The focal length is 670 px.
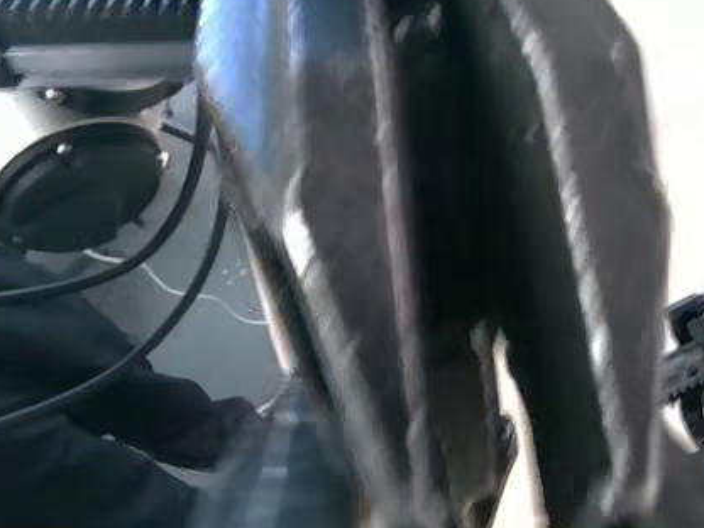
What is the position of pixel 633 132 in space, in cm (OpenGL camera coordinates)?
(2.5, 1.2, -5.8)

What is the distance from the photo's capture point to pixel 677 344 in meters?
0.169

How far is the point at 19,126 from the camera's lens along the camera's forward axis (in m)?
0.240

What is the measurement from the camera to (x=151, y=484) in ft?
2.789

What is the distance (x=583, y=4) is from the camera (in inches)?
2.40

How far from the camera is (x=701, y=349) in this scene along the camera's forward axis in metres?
0.161

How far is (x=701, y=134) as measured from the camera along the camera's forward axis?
262mm

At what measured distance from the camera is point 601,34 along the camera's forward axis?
0.060 meters

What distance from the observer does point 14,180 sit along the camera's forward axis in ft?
0.808

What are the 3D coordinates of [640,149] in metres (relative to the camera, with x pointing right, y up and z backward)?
(0.026, 0.010, -0.058)

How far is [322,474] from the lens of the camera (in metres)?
0.067
